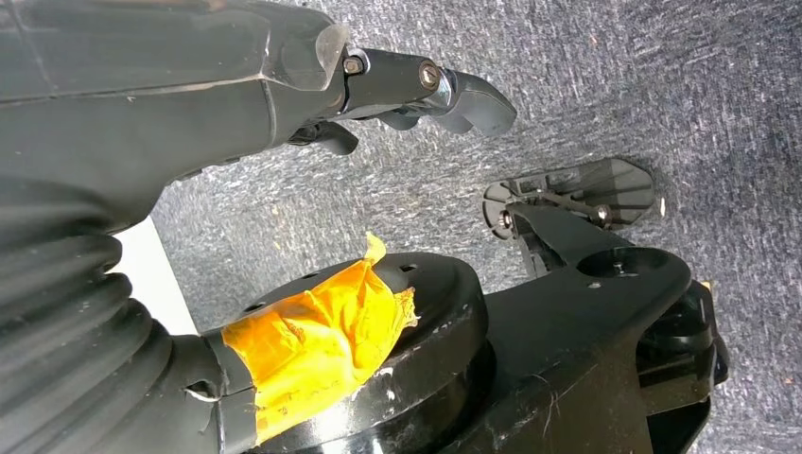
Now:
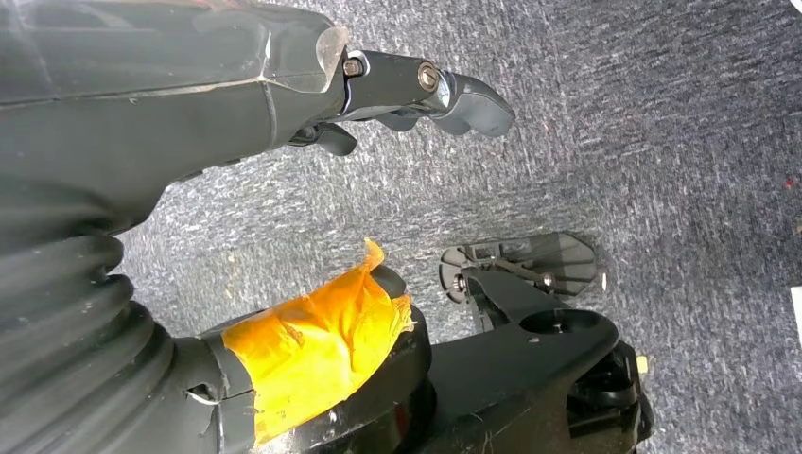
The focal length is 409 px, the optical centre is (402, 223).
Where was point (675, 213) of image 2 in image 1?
[749, 125]
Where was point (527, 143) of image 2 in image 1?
[572, 61]
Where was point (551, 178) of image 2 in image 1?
[602, 98]
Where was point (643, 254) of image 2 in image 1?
[709, 175]
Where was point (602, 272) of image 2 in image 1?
[661, 197]
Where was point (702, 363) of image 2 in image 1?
[774, 286]
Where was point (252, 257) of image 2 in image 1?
[295, 208]
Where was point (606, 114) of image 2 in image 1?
[667, 17]
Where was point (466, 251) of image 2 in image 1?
[510, 185]
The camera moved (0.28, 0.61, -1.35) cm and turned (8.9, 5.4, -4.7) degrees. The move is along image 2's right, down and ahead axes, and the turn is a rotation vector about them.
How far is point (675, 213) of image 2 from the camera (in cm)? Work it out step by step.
Same point in image 1: (749, 125)
Lens distortion: small
Corrected for the turn = (749, 125) rotated by (-8.9, -5.4, 4.7) degrees = (686, 219)
Disparity in x = 686 - 675 = 11 px
Pixels from centre = 686 - 402 = 284 px
Depth = (focal length * move right - pixels from centre * move ahead) / disparity = (409 * 0.28 - 284 * (-1.35)) / 11 = (114.52 - (-383.4)) / 11 = 497.92 / 11 = 45.3 cm
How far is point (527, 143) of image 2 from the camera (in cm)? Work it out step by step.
Same point in image 1: (572, 61)
Lens distortion: small
Corrected for the turn = (572, 61) rotated by (-8.9, -5.4, 4.7) degrees = (531, 146)
Disparity in x = 531 - 527 = 4 px, too small to triangulate
Depth ~ 51.5 cm
